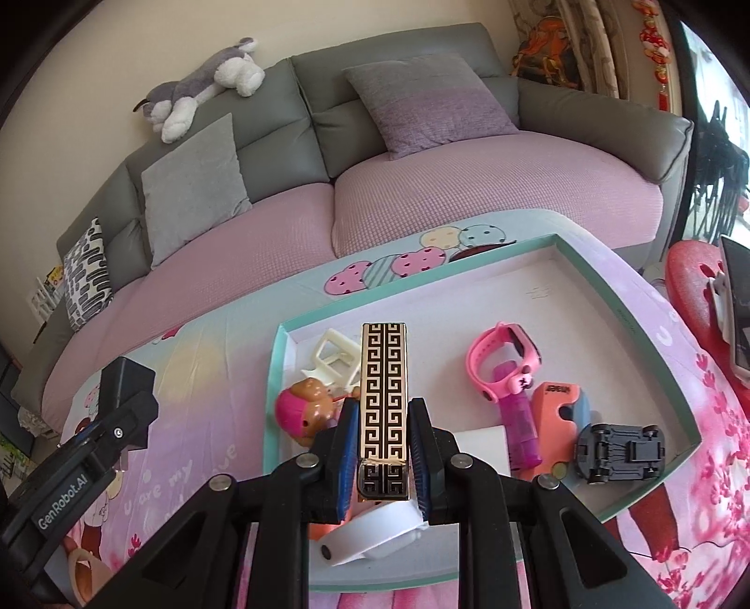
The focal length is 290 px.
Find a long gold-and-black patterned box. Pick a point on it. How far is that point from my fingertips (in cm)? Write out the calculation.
Where the fingertips would meet: pixel (382, 410), depth ≈ 12.9 cm
Long gold-and-black patterned box: pixel (382, 398), depth ≈ 11.5 cm
Ahead = object depth − fingertip depth = 11.5 − 12.9 = -1.4 cm
Right of the fingertips ≈ 0.0 cm
Down from the fingertips ≈ -0.9 cm
Straight-line distance = √(ahead² + right² + down²) = √((-1.4)² + 0.0² + (-0.9)²) = 1.7 cm
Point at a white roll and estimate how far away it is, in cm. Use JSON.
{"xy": [375, 538], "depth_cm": 11.7}
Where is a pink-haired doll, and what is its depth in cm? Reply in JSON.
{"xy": [300, 414], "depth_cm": 16.9}
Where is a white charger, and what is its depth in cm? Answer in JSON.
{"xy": [485, 444], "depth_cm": 14.7}
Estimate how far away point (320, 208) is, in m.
0.629
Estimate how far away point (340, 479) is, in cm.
7.4
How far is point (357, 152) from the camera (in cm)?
76.4
